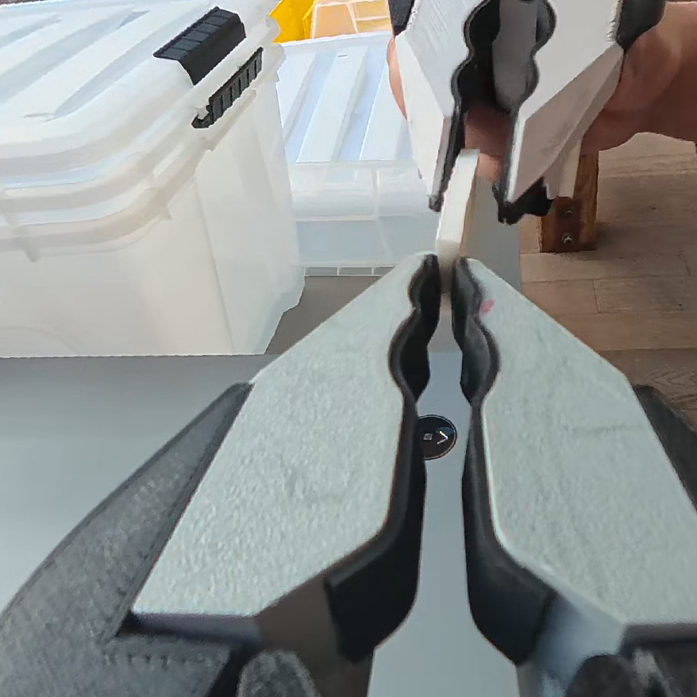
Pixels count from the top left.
Q: Need depth of the point at (369, 529) from the camera. Give it in inches.
A: 2.9 in
Q: is the point at (454, 514) further away than 20 in from cam
A: No
Q: I need to know which of the point at (186, 142) and the point at (450, 271) is farther from the camera.
A: The point at (186, 142)
Q: Guess how far the point at (344, 333) is from the lens. Give it in inches.
A: 4.2 in
Q: Is the point at (41, 352) or is the point at (8, 21) the farther one from the camera?
A: The point at (8, 21)
Q: What distance is there between the point at (8, 21) and the point at (369, 529) (inches)?
A: 32.0 in
